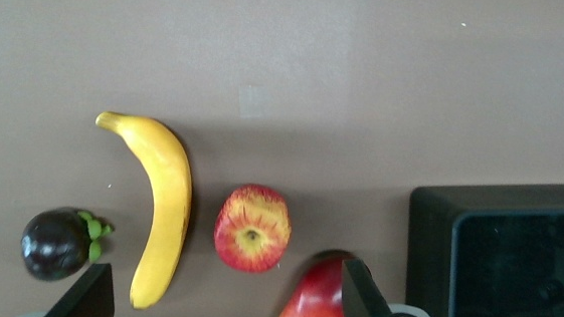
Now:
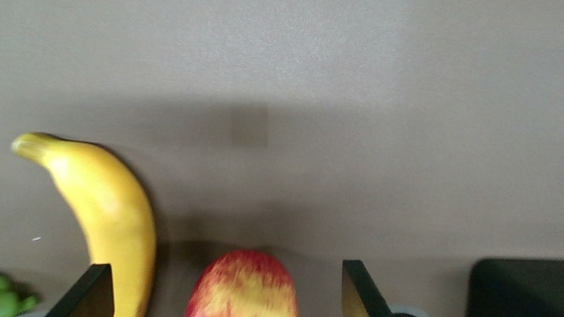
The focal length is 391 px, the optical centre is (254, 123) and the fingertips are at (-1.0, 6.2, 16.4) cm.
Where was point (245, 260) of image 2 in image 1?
[253, 188]
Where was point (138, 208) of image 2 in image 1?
[181, 157]
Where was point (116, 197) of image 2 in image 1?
[166, 149]
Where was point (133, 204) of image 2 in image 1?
[177, 154]
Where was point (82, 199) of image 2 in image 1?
[144, 151]
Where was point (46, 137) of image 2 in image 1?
[117, 114]
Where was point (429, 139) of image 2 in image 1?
[374, 106]
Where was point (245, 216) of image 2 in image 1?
[252, 163]
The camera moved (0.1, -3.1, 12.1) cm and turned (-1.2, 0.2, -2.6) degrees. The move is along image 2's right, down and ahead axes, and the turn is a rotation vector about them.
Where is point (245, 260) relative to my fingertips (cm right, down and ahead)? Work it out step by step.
Same point in image 1: (253, 188)
Lens distortion: small
Corrected for the turn = (253, 188) rotated by (1.2, -0.2, 2.6) degrees = (249, 179)
Shift in y = 179 - 260 = -81 px
Pixels from centre = 179 - 123 = 56 px
Depth = (focal length * move down - pixels from centre * move ahead) / shift = (391 * (-3.1) - 56 * 12.1) / (-81) = (-1212.1 - 677.6) / (-81) = -1889.7 / (-81) = 23.3 cm
Right of the camera = (x - centre x) * depth / focal length = (245 - 254) * 23.3 / 391 = -0.5 cm
Down from the camera = (y - centre y) * depth / focal length = (260 - 123) * 23.3 / 391 = 8.2 cm
Offset = (right, down, depth) - fingertips = (-0.5, 8.2, 23.3) - (-1.0, 6.2, 16.4) = (0.5, 2.0, 6.9) cm
Between the fingers? no
